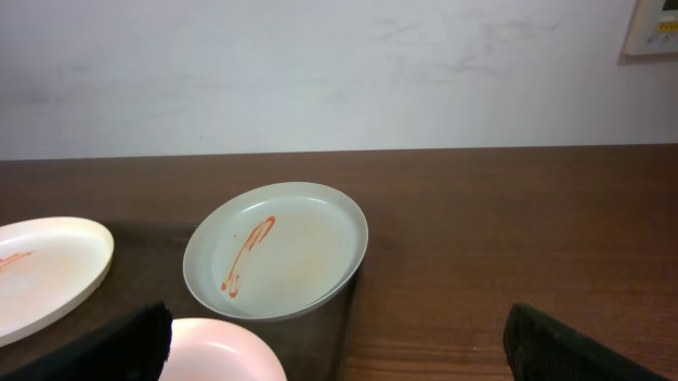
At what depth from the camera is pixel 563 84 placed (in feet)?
1.733

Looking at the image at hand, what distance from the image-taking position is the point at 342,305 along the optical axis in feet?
1.036

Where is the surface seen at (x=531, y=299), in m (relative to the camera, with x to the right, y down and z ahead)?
(0.168, 0.095, 0.306)

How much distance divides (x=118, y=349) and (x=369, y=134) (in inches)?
21.96

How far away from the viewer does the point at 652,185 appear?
0.448m

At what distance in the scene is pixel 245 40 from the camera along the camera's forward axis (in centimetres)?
55.1

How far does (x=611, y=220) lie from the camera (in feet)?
1.288

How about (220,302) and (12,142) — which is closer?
(220,302)

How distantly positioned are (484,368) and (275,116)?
490 millimetres

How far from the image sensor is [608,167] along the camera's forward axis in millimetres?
500

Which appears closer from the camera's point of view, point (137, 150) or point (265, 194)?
point (265, 194)

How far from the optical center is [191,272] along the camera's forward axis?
346 mm

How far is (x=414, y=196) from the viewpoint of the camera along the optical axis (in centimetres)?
47.3

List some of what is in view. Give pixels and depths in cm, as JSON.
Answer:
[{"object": "green plate", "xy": [276, 249], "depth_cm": 38.5}]

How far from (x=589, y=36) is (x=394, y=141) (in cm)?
31.1

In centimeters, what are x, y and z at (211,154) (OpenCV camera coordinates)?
(-24.1, -6.9, 66.3)

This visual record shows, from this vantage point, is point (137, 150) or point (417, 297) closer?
point (417, 297)

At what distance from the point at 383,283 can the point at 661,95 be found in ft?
1.712
